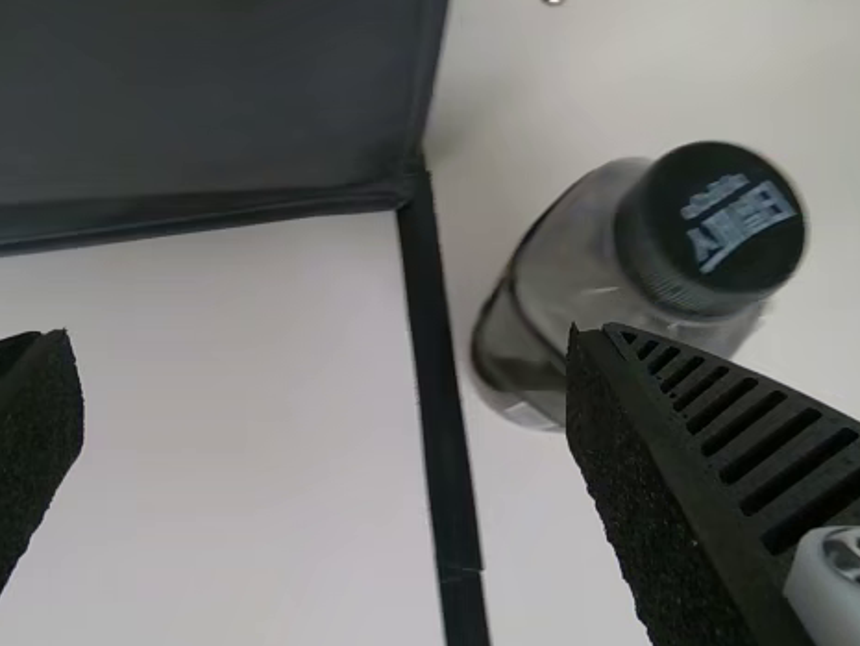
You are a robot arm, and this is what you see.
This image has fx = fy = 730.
Is the measured width of the black cap located at (712, 223) above 1.8 centimeters?
1: No
2: Yes
2
In camera-relative terms, what left/right, up/down and forward/back movement carries the black cap located at (712, 223) to the position of the bottle located at (675, 247)? I need it in centimetres.
0.9 centimeters left; 0.5 centimeters down; 0.1 centimeters back.
